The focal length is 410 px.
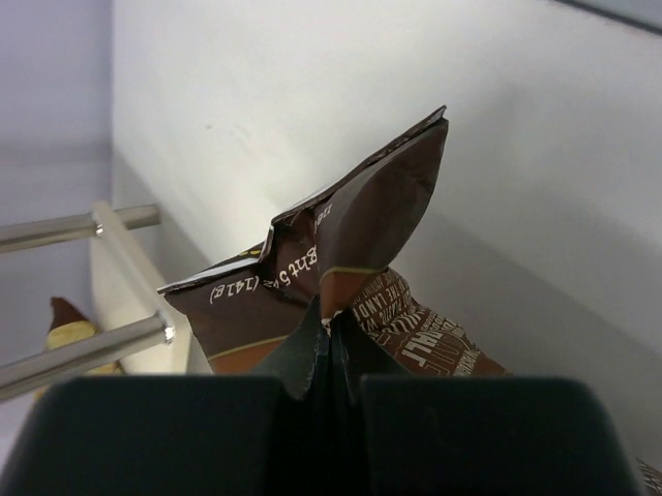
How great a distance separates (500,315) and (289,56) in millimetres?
207

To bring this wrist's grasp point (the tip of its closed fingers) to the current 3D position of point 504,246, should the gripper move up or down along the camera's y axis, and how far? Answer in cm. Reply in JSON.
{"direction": "up", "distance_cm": 2.2}

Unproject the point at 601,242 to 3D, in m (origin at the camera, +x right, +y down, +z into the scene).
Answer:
(0.109, -0.004, 0.165)

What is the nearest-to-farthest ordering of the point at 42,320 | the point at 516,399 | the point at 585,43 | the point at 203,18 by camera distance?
the point at 516,399 < the point at 585,43 < the point at 203,18 < the point at 42,320

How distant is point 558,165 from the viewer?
170 millimetres

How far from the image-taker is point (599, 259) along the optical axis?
0.547 feet

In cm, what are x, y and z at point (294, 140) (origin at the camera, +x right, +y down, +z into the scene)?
(-2.8, -7.7, 27.8)

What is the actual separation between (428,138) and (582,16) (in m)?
0.091

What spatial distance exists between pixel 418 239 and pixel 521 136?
75 mm

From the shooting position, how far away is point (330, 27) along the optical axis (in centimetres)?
23.7

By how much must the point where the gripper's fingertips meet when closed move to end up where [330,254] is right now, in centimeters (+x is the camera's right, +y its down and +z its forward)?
(0.0, -1.9, -3.1)

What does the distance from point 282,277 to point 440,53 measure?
13.3 centimetres

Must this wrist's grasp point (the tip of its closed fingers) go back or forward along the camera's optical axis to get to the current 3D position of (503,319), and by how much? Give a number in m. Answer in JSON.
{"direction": "forward", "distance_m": 0.052}

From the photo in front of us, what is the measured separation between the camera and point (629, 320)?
163mm

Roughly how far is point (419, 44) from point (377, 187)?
0.122 meters

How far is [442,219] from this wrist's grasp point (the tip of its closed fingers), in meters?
0.094

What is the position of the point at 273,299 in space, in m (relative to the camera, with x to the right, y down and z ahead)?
(-0.025, 0.019, 0.164)

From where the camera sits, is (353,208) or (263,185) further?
(263,185)

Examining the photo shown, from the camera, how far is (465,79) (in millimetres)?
189

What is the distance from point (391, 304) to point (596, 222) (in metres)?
0.095

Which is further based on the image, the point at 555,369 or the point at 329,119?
the point at 329,119

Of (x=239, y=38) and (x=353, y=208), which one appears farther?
(x=239, y=38)

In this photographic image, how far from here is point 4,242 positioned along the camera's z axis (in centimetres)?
36.4

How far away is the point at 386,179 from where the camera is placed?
0.395 feet

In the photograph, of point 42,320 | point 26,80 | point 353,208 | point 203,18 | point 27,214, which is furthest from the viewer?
point 42,320

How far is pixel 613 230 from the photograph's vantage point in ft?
0.528

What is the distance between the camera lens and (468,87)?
0.189 m
